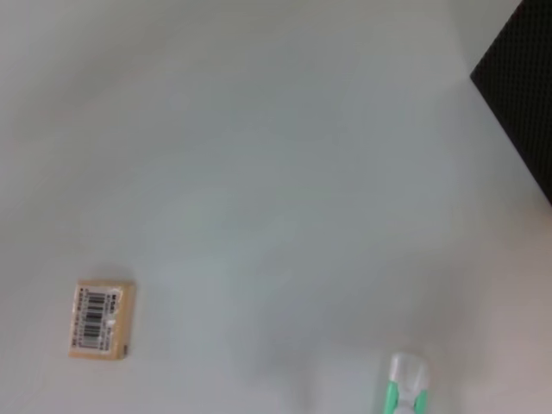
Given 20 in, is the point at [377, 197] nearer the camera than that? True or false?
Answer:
True.
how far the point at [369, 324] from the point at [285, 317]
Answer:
1.4 in.
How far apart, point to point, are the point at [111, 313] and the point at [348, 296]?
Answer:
3.9 in.
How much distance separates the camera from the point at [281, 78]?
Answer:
9.4 in.
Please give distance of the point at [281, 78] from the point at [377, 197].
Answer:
2.7 in.
